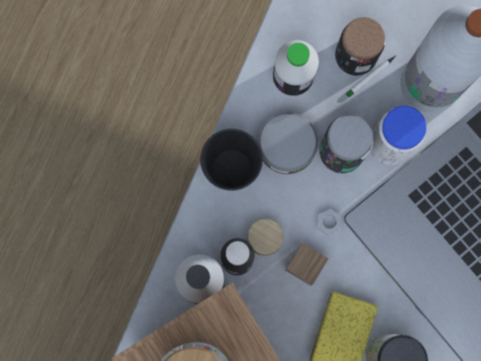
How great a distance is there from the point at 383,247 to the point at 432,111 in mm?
208

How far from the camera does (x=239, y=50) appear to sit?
2.244 m

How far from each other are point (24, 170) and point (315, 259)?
963 mm

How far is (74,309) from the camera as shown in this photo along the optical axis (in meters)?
2.165

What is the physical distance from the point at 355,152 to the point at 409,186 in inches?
5.62

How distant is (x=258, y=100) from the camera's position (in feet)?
4.944

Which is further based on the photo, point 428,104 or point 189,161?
point 189,161

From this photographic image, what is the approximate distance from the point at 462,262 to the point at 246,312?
0.424m

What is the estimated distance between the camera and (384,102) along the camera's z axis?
1508 millimetres

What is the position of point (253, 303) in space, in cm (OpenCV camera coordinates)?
(1.9, 17.3, 146.6)

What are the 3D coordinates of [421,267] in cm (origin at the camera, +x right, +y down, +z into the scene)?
(25.4, 12.2, 146.3)

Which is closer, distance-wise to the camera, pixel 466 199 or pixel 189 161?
pixel 466 199

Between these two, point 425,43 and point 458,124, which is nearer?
point 425,43

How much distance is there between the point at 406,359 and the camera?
4.384 ft

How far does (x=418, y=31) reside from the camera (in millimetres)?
1523

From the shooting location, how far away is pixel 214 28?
7.384ft

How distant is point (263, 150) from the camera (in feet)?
4.794
